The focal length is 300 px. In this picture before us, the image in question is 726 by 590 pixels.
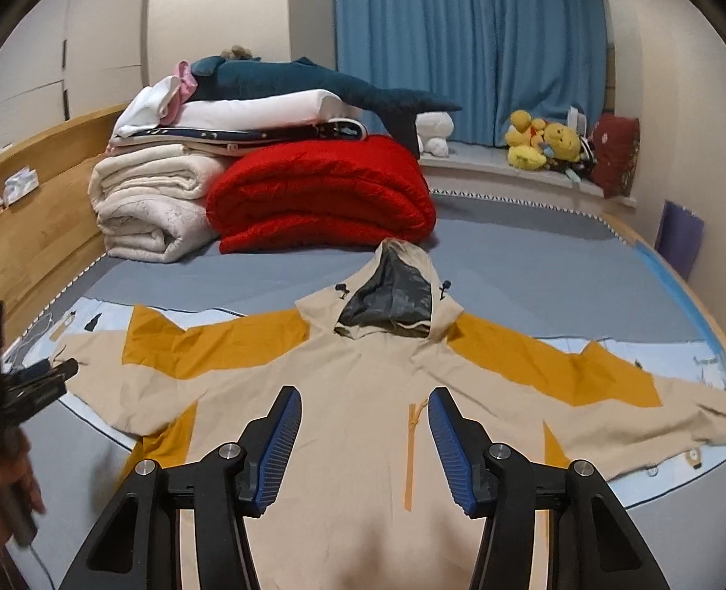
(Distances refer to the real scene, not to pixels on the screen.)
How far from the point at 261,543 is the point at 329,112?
2.792 feet

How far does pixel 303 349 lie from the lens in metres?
0.44

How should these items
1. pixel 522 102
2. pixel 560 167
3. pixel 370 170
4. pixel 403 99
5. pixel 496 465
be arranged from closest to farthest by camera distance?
pixel 496 465
pixel 370 170
pixel 403 99
pixel 560 167
pixel 522 102

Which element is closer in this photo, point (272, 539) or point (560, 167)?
point (272, 539)

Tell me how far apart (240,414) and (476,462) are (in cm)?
36.4

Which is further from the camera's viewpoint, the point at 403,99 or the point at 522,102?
the point at 522,102

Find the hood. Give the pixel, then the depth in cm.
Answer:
(392, 295), 47.7 cm

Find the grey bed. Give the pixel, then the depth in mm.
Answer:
(533,285), 589 mm

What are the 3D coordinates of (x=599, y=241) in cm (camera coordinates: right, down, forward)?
(81.0, -19.8, 78.9)

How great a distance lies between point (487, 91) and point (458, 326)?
1579 mm

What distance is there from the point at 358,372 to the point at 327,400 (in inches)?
2.46

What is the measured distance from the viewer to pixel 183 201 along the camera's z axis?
28.20 inches

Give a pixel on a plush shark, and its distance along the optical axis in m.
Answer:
(313, 85), 0.695 m

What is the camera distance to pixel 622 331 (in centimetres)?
44.9

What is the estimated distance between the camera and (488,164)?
1.02m

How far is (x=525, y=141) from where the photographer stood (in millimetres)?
998

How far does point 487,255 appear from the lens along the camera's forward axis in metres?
0.70

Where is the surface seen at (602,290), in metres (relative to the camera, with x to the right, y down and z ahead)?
(0.583, -0.022, 0.567)

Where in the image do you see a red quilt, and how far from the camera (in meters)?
[323,197], 0.651 meters

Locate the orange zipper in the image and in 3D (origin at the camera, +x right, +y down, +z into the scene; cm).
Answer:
[412, 451], at (5.8, 18.0, 31.3)

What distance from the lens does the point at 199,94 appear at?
0.69 metres

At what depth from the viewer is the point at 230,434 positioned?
1.083ft
